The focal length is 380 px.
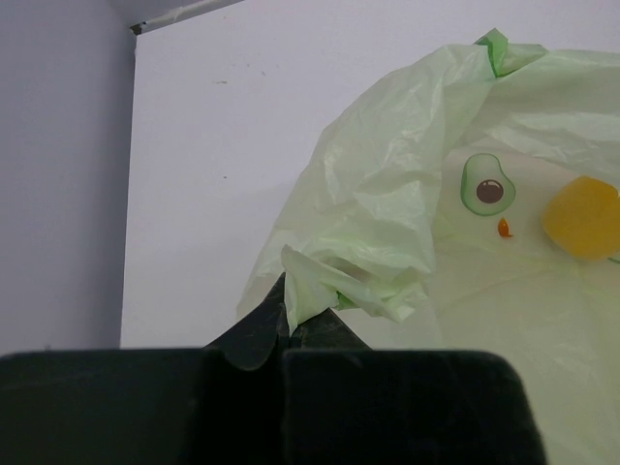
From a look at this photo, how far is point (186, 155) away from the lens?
450 mm

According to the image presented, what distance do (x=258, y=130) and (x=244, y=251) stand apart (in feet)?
0.480

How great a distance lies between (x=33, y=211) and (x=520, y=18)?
1.768ft

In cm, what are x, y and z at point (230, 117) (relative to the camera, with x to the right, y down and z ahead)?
(-9.9, -14.4, 45.3)

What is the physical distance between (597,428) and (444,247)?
16.9 cm

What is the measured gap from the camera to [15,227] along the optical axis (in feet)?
1.137

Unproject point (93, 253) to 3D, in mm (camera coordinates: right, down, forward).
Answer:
(-253, 18, 433)

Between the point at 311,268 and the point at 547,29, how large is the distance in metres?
0.429

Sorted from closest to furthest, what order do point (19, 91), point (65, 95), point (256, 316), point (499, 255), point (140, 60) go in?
point (256, 316) → point (499, 255) → point (19, 91) → point (65, 95) → point (140, 60)

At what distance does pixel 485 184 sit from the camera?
1.136 ft

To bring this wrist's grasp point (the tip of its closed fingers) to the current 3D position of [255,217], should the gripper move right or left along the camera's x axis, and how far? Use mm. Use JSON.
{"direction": "left", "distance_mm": 55}

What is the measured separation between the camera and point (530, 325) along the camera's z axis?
30.1 cm

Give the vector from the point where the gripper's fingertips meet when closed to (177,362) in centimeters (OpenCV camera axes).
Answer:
(-0.6, -0.5, -11.7)

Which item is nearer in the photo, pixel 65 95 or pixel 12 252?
pixel 12 252

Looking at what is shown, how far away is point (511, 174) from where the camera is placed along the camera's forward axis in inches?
13.55

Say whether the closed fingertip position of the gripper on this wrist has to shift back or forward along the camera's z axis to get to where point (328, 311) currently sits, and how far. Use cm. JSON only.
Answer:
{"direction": "back", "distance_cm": 4.7}

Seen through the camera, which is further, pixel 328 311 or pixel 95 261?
pixel 95 261

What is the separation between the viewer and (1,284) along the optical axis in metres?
0.325

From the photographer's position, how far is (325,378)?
0.104 feet

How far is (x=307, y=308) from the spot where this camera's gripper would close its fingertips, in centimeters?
4.7

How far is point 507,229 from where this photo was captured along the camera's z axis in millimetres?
329

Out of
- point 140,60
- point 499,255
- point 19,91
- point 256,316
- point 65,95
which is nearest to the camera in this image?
point 256,316

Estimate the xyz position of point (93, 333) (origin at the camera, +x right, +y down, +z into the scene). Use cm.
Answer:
(-23.9, 10.4, 40.9)

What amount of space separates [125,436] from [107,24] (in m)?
0.664

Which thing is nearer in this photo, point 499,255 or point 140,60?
point 499,255

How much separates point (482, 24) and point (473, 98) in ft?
1.147

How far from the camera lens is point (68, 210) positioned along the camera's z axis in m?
0.410
